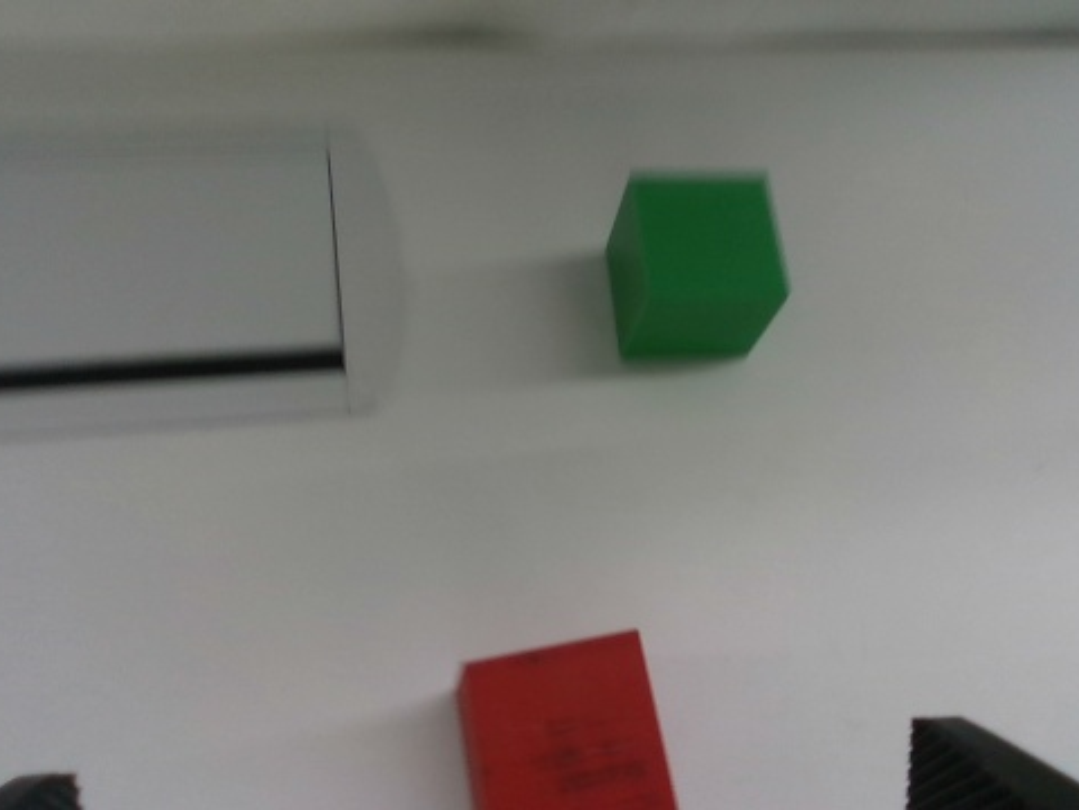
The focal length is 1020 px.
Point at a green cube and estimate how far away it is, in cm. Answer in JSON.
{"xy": [693, 250], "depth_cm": 35.5}
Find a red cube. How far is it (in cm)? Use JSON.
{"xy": [558, 705], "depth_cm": 27.4}
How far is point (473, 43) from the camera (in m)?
0.42
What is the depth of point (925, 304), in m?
0.41
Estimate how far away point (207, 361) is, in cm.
36.7
